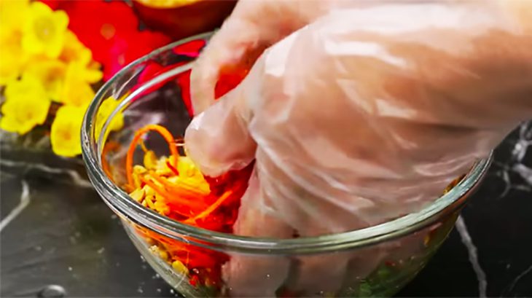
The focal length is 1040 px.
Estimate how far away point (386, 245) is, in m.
0.431
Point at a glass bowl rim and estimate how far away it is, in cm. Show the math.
Location: (250, 242)
Endpoints: (87, 166), (454, 210)
Span in pixels = √((454 − 87)² + (210 − 166)²) = 370 px
Real span ≈ 15.3 cm
Distance from the camera = focal length × real span ÷ span in pixels = 1040 × 15.3 ÷ 370 = 43.0 cm
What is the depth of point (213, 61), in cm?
47.9
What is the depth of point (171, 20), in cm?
62.6
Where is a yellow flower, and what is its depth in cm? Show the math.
Location: (67, 131)
Endpoints: (64, 156), (71, 106)
Span in pixels = √((71 − 64)² + (156 − 106)²) = 50 px
Real span ≈ 2.9 cm
Distance from the camera = focal length × real span ÷ span in pixels = 1040 × 2.9 ÷ 50 = 60.3 cm
